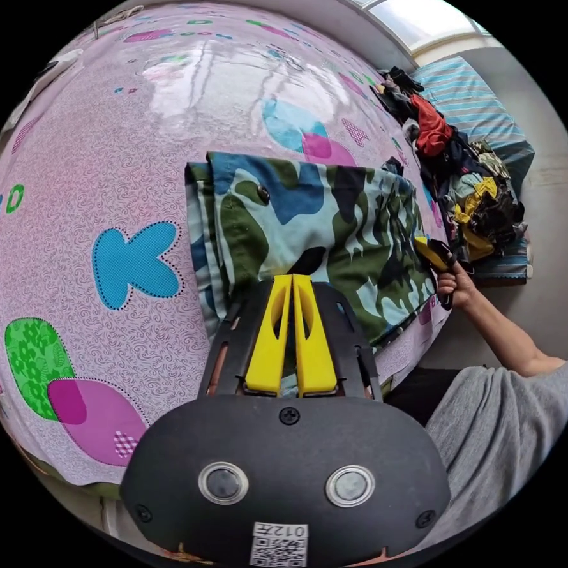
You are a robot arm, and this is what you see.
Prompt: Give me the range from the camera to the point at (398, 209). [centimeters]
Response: 31.6

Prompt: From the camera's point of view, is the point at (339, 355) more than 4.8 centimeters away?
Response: yes

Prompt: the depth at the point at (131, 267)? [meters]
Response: 0.137

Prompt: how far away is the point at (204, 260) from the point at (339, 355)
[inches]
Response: 4.8

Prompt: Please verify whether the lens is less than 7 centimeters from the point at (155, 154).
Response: no

